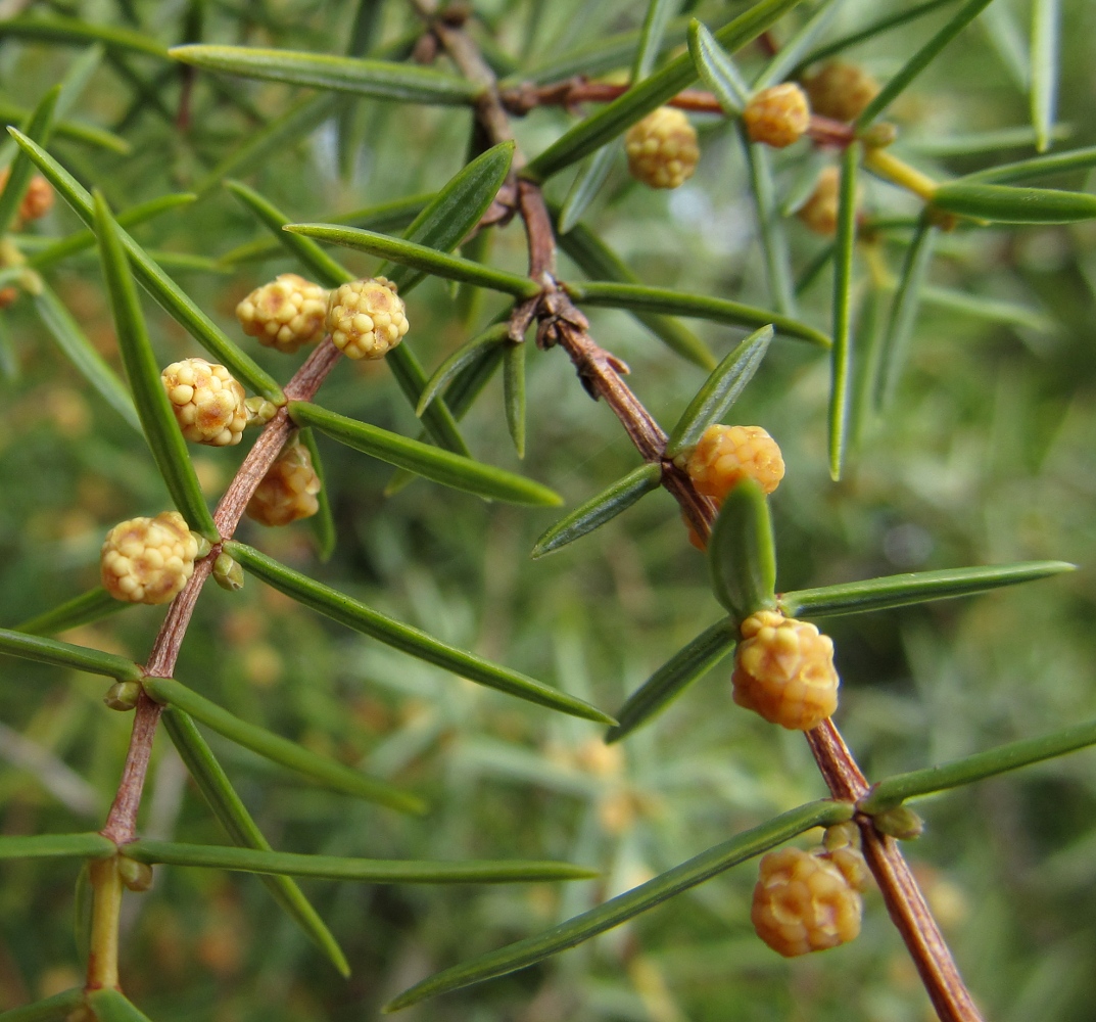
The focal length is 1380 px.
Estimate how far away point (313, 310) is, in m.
0.049
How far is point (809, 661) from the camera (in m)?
0.043
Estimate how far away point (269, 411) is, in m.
0.046
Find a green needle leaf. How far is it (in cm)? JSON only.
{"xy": [349, 865], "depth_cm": 4.2}
